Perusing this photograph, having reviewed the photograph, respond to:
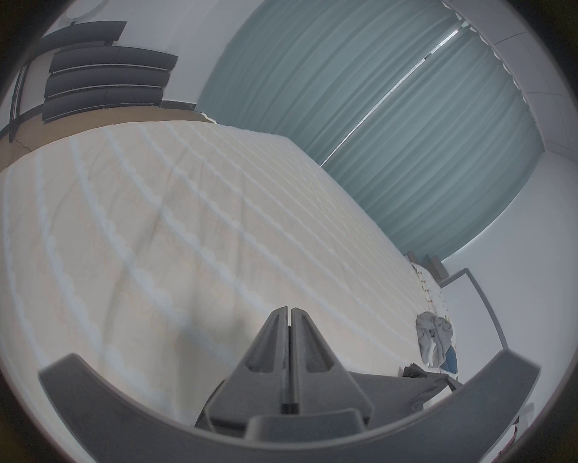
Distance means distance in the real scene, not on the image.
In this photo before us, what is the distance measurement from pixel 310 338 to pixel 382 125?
1526 millimetres

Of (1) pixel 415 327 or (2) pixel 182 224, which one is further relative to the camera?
(1) pixel 415 327

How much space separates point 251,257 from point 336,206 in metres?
0.527

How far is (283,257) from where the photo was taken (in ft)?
0.906

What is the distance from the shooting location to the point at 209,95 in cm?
132.7

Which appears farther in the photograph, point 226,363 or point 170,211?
point 170,211

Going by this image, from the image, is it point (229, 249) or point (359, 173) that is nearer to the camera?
point (229, 249)

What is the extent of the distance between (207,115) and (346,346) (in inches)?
88.77

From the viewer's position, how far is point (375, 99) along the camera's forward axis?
0.925 m

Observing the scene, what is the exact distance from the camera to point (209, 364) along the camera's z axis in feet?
0.380

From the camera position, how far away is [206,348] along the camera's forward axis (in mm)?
125

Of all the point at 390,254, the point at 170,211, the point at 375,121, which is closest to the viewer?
the point at 170,211

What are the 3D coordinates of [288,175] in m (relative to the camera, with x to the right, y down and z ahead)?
(0.001, -0.200, 0.543)

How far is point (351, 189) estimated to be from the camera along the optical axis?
1.365 metres

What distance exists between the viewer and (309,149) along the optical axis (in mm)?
1319

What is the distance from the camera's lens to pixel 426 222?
4.127 feet

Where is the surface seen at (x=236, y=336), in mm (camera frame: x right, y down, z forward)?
(-58, 118, 151)

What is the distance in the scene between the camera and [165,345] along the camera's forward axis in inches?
4.02

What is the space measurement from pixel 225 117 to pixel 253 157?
4.955 feet

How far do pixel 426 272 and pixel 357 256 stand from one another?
1142 mm

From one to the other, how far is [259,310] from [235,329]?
0.041m

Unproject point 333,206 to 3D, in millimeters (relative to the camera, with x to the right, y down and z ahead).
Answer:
(191, -103, 641)

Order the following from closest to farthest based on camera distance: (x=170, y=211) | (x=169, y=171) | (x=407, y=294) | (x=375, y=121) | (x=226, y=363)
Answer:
(x=226, y=363) < (x=170, y=211) < (x=169, y=171) < (x=407, y=294) < (x=375, y=121)
